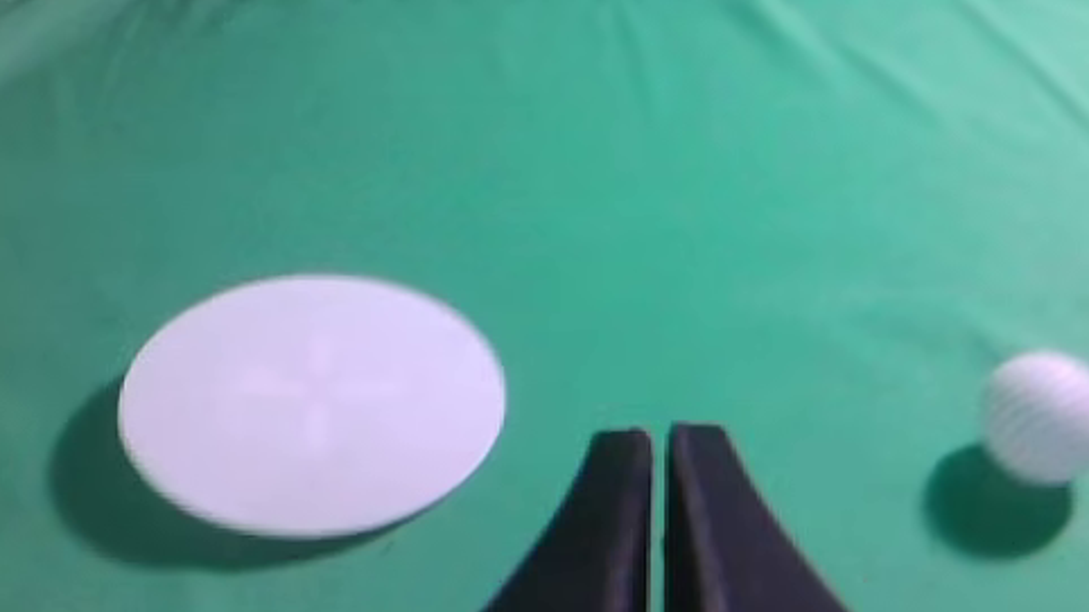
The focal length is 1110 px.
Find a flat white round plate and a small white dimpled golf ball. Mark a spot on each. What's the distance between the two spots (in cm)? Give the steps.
Flat white round plate: at (315, 403), depth ≈ 36.1 cm
Small white dimpled golf ball: at (1049, 418), depth ≈ 33.0 cm
Gap across the image ≈ 22.6 cm
Depth gap = 36.1 − 33.0 = 3.1 cm
Straight-line distance = √(gap across the image² + depth gap²) = √(22.6² + 3.1²) = 22.8 cm
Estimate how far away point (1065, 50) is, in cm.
65.8
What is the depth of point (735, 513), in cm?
9.6
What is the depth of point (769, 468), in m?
0.35
